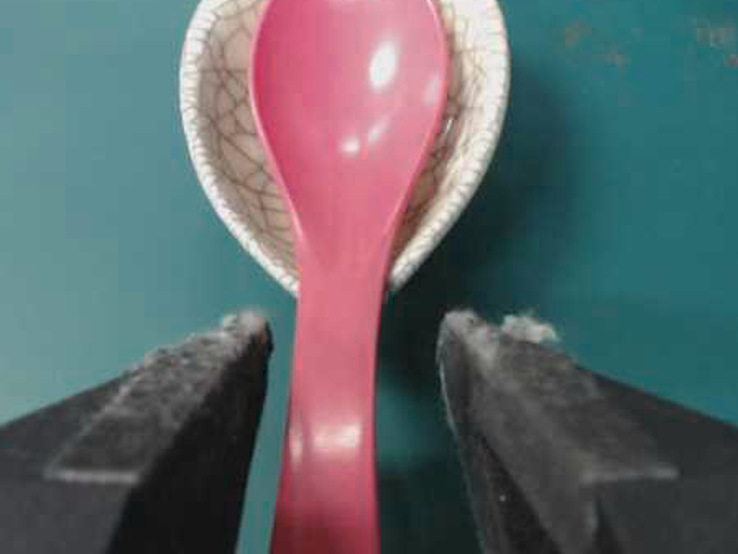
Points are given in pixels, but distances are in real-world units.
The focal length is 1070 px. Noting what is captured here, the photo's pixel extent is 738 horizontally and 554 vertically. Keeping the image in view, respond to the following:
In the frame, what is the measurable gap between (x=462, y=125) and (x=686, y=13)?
0.254 ft

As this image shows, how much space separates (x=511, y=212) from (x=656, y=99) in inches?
1.75

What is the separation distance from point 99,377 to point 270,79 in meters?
0.07

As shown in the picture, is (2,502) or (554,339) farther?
(554,339)

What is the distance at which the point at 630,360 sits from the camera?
198mm

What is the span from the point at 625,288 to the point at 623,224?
0.61 inches

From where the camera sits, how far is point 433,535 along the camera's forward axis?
0.18m

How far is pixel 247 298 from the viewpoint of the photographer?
0.685 feet

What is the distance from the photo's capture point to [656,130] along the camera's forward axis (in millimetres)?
229

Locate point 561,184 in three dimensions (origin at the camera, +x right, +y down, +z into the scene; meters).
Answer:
(0.040, -0.019, 0.222)

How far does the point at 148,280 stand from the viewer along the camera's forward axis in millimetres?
212

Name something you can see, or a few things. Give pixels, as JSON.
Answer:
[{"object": "spoon", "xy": [342, 224]}]

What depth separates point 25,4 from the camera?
0.850 feet

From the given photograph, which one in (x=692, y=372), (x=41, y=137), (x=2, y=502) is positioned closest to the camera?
(x=2, y=502)

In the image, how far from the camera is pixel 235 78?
0.22 metres

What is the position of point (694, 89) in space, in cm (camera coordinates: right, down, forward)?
(7.1, -4.1, 23.5)

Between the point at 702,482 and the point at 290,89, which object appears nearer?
the point at 702,482

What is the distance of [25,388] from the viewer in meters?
0.20
